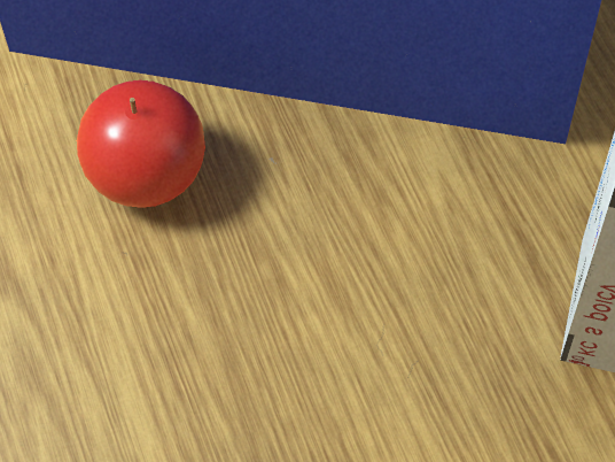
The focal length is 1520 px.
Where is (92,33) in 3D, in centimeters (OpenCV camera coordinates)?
(-11.2, -10.2, 78.5)

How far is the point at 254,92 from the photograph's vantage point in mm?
801

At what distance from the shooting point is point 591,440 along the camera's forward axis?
0.70 m

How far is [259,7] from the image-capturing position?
73.5 cm

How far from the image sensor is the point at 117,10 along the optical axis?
0.76 m

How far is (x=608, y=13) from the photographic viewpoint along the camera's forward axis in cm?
82.3

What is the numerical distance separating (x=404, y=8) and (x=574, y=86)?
9.4 cm

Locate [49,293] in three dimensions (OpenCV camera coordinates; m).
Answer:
(-0.126, 0.031, 0.745)

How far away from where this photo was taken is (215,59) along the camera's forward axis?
2.565 ft

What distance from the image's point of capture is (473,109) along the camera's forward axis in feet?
2.54

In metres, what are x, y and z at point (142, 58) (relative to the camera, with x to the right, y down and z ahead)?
(-0.086, -0.091, 0.795)

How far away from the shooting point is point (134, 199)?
2.419 ft

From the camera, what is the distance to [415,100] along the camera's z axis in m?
0.78
